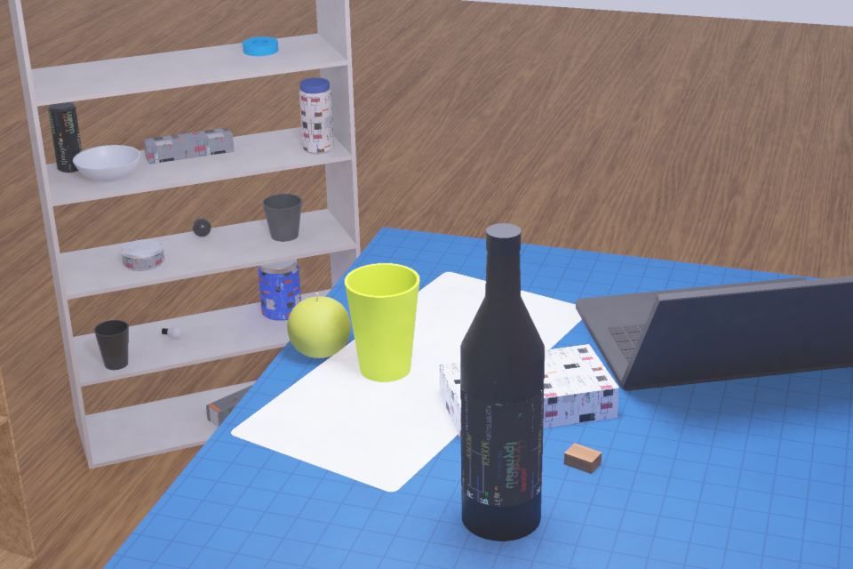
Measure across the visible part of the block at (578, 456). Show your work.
True span ≈ 3.6 cm
Endpoints: (565, 452), (600, 464)
Apparent span = √((600 - 565)² + (464 - 452)²) = 37 px
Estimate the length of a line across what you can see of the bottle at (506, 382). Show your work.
True span ≈ 7.4 cm
Endpoints: (460, 382), (544, 382)
Apparent span = 544 - 460 = 84 px
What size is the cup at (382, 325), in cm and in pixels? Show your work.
True span ≈ 13.3 cm
Endpoints: (382, 263), (382, 381)
Apparent span = 381 - 263 = 118 px
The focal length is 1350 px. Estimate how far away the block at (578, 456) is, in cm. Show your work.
Distance = focal length · true span / apparent span = 1350 · 3.6 / 37 = 131.4 cm
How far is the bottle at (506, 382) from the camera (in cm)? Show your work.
Distance = focal length · true span / apparent span = 1350 · 7.4 / 84 = 118.9 cm
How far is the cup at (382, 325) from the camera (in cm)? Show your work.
Distance = focal length · true span / apparent span = 1350 · 13.3 / 118 = 152.2 cm
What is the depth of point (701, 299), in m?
1.34
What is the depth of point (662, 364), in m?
1.45
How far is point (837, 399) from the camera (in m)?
1.47
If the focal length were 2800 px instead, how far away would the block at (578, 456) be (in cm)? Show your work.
Distance = focal length · true span / apparent span = 2800 · 3.6 / 37 = 272.4 cm
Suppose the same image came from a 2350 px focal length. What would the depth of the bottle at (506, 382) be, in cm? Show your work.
Distance = focal length · true span / apparent span = 2350 · 7.4 / 84 = 207.0 cm
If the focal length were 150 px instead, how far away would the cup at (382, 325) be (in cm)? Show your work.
Distance = focal length · true span / apparent span = 150 · 13.3 / 118 = 16.9 cm
